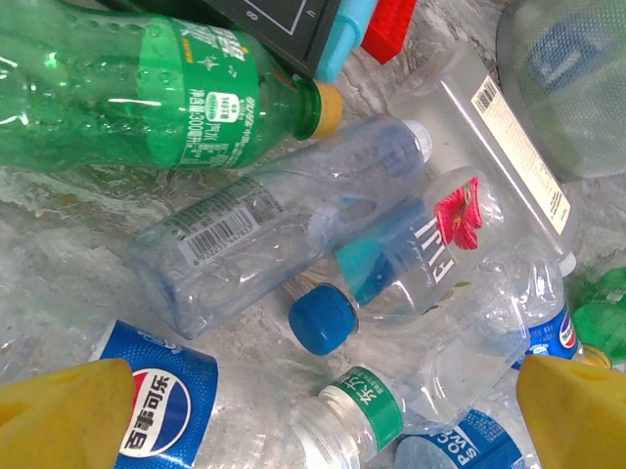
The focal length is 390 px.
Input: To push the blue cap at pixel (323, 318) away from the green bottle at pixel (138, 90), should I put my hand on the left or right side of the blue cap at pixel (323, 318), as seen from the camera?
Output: Left.
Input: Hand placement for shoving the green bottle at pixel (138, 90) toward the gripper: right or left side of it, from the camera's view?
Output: Left.
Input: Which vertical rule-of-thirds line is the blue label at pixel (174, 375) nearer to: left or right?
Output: Left.
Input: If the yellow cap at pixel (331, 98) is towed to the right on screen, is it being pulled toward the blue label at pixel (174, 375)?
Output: No.
